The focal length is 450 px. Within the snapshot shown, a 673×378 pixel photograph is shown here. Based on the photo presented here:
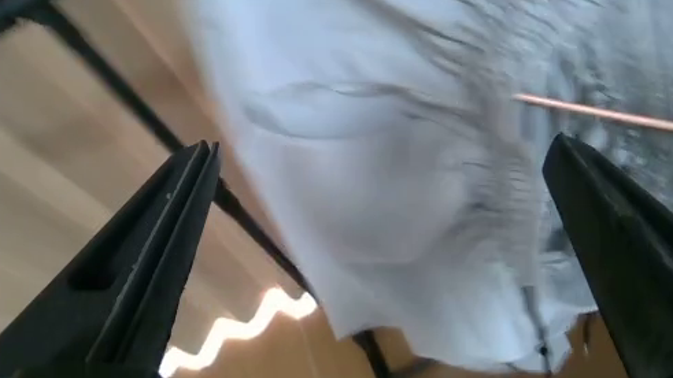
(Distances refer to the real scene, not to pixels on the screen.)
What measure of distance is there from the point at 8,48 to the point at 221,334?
1.019 meters

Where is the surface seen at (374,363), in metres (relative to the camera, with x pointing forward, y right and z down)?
(1.195, 0.099, 0.456)

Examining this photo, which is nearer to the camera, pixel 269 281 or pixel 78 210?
pixel 78 210

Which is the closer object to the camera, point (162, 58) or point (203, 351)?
point (162, 58)

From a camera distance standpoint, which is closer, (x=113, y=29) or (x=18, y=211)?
(x=113, y=29)

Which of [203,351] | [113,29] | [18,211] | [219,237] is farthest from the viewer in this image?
[203,351]

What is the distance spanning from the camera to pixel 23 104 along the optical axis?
764 mm

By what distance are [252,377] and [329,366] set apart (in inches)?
9.69

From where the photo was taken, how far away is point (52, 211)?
94.3cm

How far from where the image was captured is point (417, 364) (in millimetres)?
1165

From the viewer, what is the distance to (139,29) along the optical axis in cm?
75.5

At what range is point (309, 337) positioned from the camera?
1330 mm

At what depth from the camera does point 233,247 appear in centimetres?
120.7

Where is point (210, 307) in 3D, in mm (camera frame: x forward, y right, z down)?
(1354, -374, 348)

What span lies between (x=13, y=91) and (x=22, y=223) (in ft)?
1.038

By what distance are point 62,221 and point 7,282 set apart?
214 millimetres

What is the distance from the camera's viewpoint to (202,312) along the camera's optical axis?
4.482 feet

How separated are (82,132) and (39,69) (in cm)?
13.6

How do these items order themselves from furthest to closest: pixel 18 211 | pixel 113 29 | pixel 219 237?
pixel 219 237 → pixel 18 211 → pixel 113 29

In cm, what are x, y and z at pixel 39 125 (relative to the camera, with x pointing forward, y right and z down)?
(79.4, -52.2, -11.3)

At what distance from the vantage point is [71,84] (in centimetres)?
77.8

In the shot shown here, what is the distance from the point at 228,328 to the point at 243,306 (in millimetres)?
126

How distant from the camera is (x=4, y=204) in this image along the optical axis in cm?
88.9
